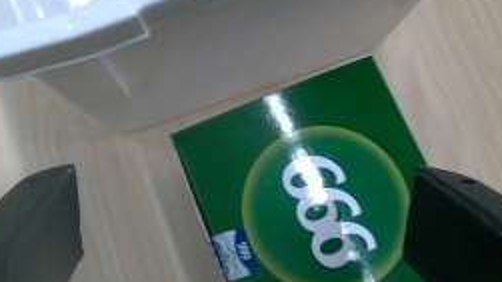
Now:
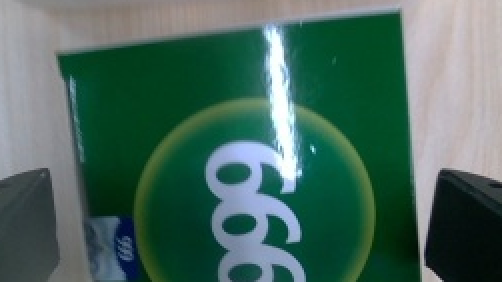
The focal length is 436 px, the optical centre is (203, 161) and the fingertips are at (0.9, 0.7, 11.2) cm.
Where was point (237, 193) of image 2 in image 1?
[309, 192]
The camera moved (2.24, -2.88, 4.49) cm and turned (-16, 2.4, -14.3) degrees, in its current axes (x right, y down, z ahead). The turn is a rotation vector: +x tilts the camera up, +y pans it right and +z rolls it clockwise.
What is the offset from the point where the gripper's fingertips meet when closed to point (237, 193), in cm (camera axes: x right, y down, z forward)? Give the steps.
Match in image 1: (309, 192)
Lens distortion: small
Without the rotation = (309, 192) rotated by (16, -2.4, 14.3) degrees = (295, 94)
Parallax in y = 94 − 193 = -99 px
Pixels from centre = 94 − 161 = -67 px
Depth = (focal length × move down − pixels from centre × move ahead) ÷ parallax = (436 × (-2.88) − (-67) × 4.49) ÷ (-99) = (-1255.68 − (-300.83)) ÷ (-99) = -954.85 ÷ (-99) = 9.6 cm
Right of the camera = (x − centre x) × depth ÷ focal length = (237 − 203) × 9.6 ÷ 436 = 0.7 cm
Down from the camera = (y − centre y) × depth ÷ focal length = (193 − 161) × 9.6 ÷ 436 = 0.7 cm
Offset = (right, down, depth) − fingertips = (0.7, 0.7, 9.6) − (0.9, 0.7, 11.2) = (-0.2, 0.0, -1.6) cm
Between the fingers? yes
